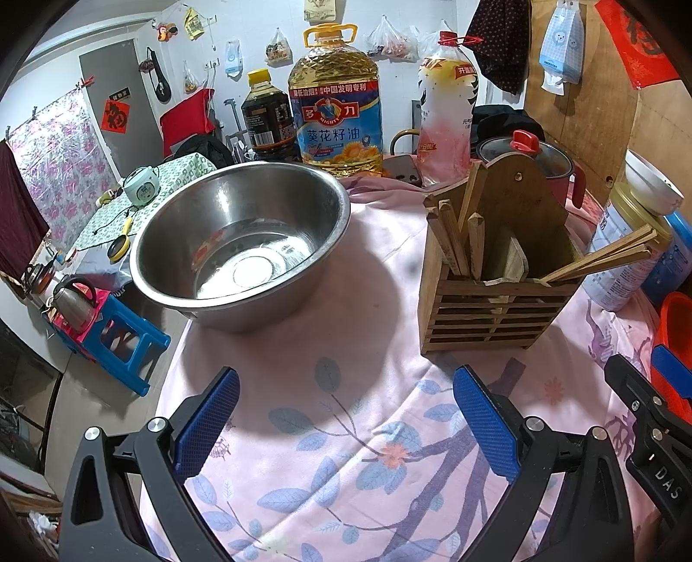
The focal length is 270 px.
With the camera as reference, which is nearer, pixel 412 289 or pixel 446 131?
pixel 412 289

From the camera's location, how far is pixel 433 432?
22.4 cm

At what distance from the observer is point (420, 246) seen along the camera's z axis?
38.2 cm

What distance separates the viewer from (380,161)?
481mm

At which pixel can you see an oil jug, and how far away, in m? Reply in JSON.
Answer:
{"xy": [335, 100], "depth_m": 0.354}

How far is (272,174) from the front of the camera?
364 mm

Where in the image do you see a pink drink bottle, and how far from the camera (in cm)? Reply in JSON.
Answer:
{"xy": [446, 113], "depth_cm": 34.5}

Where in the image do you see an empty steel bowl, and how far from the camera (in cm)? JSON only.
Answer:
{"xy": [242, 242], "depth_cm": 39.6}

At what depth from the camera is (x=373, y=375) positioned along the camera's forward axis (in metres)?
0.267

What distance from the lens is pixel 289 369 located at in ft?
0.912

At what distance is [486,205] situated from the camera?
0.627 feet

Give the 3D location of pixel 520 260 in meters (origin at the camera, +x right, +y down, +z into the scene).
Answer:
(0.134, -0.026, 0.174)

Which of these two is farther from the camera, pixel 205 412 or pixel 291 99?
pixel 291 99

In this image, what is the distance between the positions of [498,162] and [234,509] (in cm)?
39.0

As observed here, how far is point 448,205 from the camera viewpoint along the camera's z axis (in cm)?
11.0

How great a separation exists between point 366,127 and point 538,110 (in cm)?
89.9

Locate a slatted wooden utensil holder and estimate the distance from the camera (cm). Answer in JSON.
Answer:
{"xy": [493, 311], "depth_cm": 21.3}

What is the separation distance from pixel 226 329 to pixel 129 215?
1.516 metres

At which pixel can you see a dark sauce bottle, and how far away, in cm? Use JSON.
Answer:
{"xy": [266, 115], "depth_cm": 31.1}

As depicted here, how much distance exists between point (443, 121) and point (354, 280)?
1.035 feet

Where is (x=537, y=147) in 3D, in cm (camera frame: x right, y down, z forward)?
(29.1, -22.5, 28.2)

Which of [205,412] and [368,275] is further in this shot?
[368,275]
